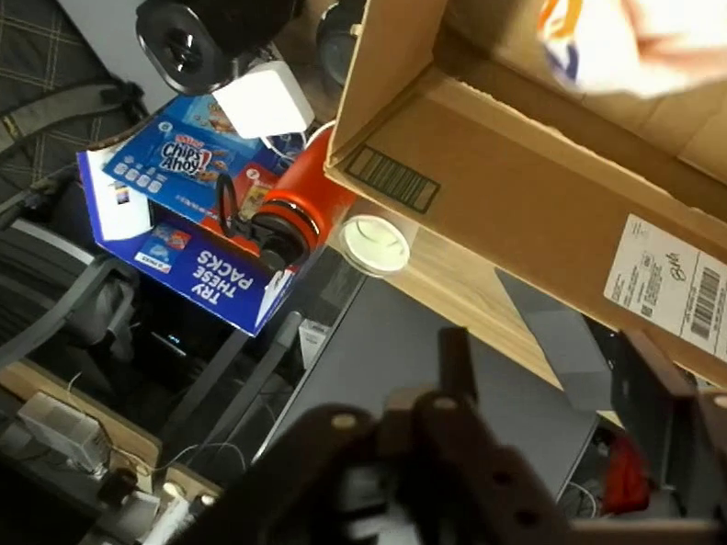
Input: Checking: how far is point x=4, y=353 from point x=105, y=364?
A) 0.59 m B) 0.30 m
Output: B
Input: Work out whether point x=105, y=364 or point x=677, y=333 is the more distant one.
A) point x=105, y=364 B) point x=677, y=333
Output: A
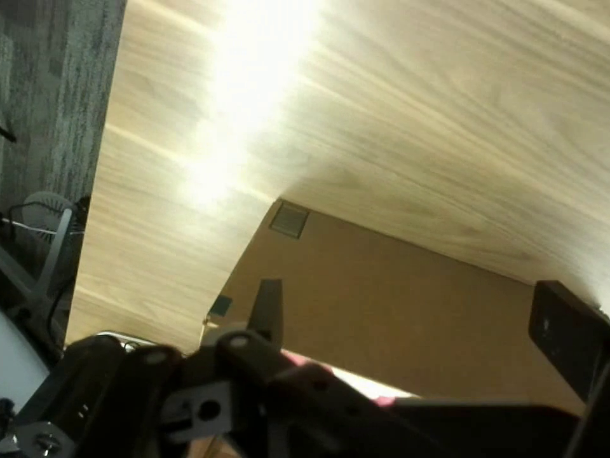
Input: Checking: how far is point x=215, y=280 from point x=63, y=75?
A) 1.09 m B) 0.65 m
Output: A
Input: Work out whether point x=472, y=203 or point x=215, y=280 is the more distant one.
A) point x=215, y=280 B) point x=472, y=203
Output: A
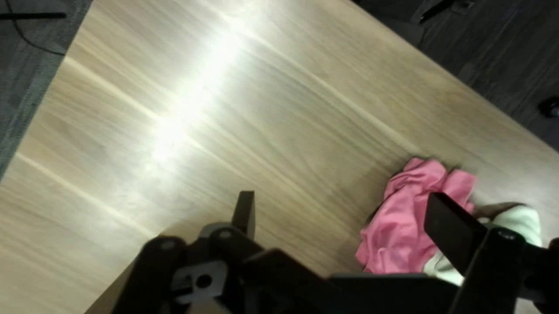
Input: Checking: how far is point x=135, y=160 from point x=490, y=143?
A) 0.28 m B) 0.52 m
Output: B
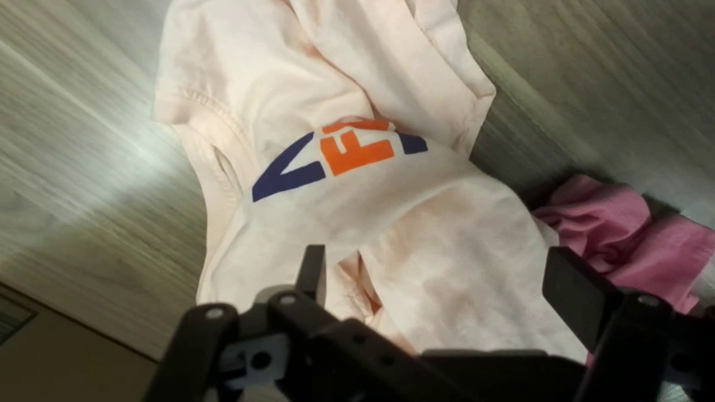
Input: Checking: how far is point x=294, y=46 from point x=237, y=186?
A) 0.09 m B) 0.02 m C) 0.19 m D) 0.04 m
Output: A
